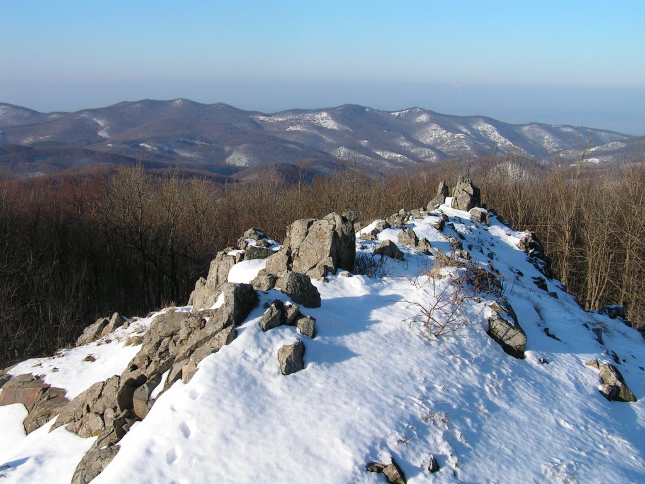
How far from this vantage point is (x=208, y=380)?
17.4 feet

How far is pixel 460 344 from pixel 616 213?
1966 centimetres

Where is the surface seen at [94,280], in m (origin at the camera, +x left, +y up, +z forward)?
(12.24, -2.08, 24.22)

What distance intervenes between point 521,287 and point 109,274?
21.7 metres

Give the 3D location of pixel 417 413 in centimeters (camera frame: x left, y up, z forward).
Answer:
(-111, -201, 528)

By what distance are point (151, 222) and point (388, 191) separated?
14600 mm

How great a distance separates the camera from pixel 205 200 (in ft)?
88.2

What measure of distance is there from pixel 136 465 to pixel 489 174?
96.6ft

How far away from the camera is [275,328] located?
621 cm

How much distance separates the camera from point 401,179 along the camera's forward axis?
1305 inches

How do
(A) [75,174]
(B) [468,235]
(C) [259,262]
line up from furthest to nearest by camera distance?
(A) [75,174] → (B) [468,235] → (C) [259,262]

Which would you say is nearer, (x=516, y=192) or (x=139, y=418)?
(x=139, y=418)

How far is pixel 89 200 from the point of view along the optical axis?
86.0 ft

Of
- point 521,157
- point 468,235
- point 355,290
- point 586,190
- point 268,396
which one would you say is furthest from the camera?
point 521,157

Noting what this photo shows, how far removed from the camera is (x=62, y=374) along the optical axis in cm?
827

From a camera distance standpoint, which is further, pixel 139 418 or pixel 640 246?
pixel 640 246

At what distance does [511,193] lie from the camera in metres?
27.3

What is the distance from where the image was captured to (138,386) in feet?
20.9

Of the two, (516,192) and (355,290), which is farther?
(516,192)

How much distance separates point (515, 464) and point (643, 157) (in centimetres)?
2473

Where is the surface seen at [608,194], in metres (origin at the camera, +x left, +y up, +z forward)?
(-14.71, 2.44, 23.20)

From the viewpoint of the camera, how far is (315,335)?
20.6ft

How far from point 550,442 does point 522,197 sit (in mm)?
23859
